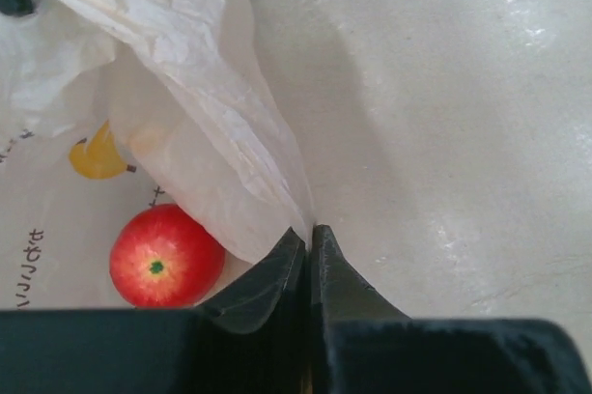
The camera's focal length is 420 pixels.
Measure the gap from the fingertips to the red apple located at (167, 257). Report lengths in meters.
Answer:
0.150
